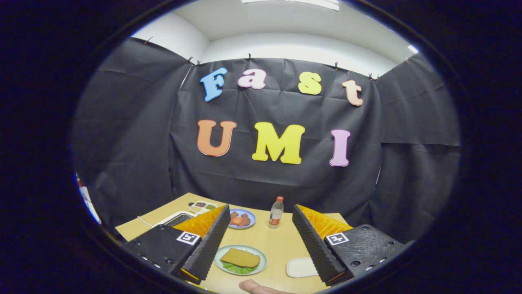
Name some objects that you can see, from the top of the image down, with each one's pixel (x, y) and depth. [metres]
- colorful foam letter: [254, 78]; 0.920 m
- colorful foam letter: [210, 81]; 0.934 m
- colorful foam letter: [309, 84]; 0.880 m
- colorful foam letter: [352, 89]; 0.819 m
- colorful foam letter: [206, 126]; 0.945 m
- colorful foam letter: [268, 138]; 0.936 m
- colorful foam letter: [339, 159]; 0.870 m
- plastic bottle: [277, 210]; 0.584 m

